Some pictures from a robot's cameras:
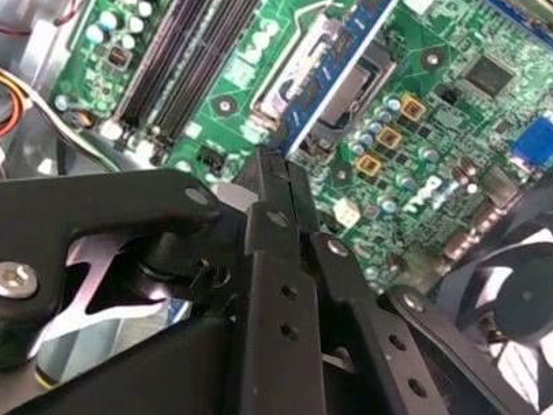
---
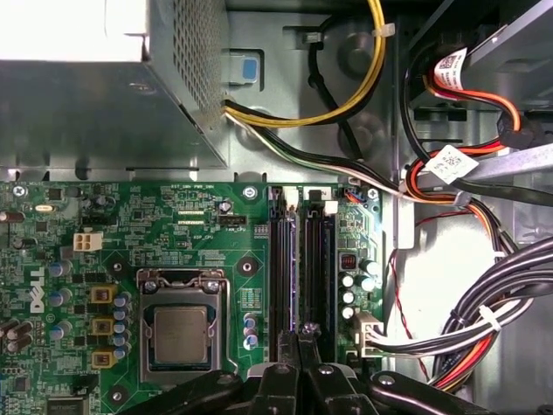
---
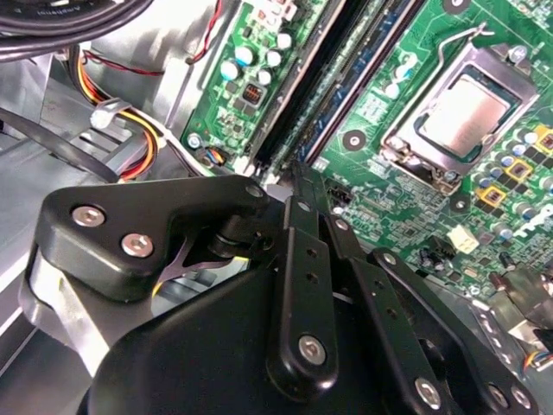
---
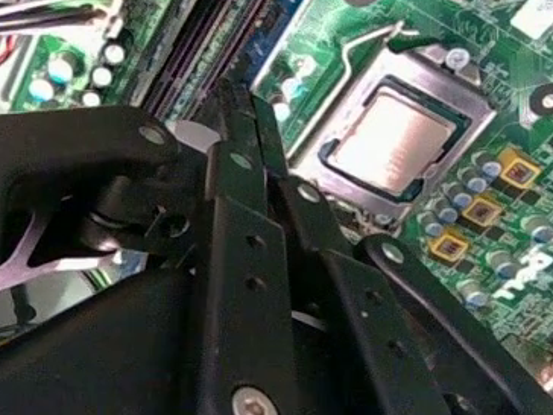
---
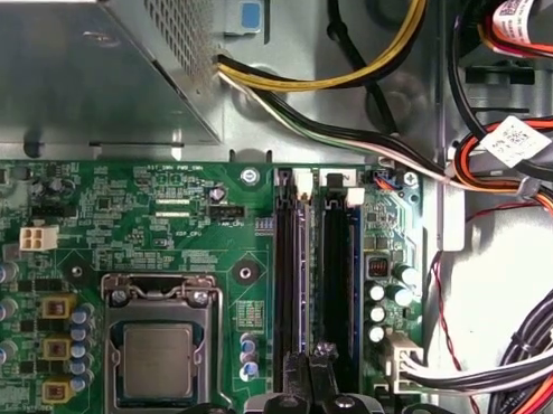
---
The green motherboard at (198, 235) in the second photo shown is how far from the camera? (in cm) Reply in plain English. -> Estimated at 20.2 cm.
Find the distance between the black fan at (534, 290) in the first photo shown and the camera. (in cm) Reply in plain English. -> 22.7 cm or so.
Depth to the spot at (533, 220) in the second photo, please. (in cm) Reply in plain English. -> Close to 16.2 cm.
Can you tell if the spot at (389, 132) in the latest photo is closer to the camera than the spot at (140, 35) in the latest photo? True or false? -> false
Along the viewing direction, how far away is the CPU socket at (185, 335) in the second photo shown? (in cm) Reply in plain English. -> Maybe 19.5 cm.
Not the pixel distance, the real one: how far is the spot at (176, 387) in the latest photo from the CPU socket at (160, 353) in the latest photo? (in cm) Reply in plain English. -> About 1.6 cm.
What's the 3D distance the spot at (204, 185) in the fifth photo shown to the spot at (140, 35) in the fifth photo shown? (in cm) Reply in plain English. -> About 12.7 cm, straight-line.
